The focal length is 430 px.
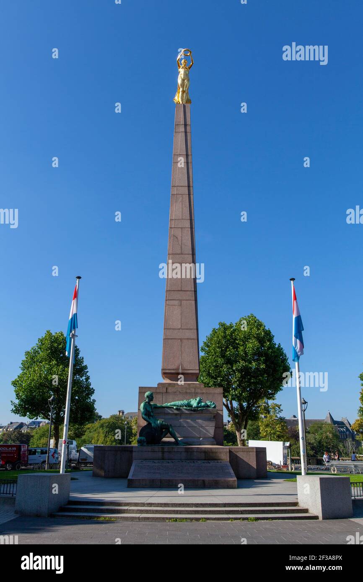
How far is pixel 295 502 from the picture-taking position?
11.2m

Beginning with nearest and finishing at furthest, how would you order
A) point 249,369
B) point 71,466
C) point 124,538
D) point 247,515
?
point 124,538
point 247,515
point 71,466
point 249,369

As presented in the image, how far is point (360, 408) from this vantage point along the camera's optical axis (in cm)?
4084

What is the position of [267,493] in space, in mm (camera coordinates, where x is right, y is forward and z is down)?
(2590, 12789, 6093)

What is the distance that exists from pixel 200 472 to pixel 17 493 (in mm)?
6194

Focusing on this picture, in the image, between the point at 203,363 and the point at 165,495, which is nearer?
the point at 165,495

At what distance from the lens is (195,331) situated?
2031 centimetres

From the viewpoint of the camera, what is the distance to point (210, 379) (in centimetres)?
3825

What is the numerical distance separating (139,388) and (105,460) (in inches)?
126

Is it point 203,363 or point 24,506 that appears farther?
point 203,363

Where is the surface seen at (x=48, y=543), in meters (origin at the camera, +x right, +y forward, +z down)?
(-2.35, 7.50, 4.46)

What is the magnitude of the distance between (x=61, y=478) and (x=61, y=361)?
106 feet

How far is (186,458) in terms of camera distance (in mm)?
15820

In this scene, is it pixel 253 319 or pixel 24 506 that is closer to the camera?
pixel 24 506

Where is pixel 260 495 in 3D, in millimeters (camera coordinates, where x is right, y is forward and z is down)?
(2274, 12180, 5875)

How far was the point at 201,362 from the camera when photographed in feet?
131

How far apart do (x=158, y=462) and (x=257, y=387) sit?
23369mm

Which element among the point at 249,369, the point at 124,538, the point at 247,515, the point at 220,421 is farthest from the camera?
the point at 249,369

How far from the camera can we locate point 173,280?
830 inches

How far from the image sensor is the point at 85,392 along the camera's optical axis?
138 ft

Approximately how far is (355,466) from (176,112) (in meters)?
31.9

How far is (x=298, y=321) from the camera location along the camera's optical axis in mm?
14797

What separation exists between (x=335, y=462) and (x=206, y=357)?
36.1 meters
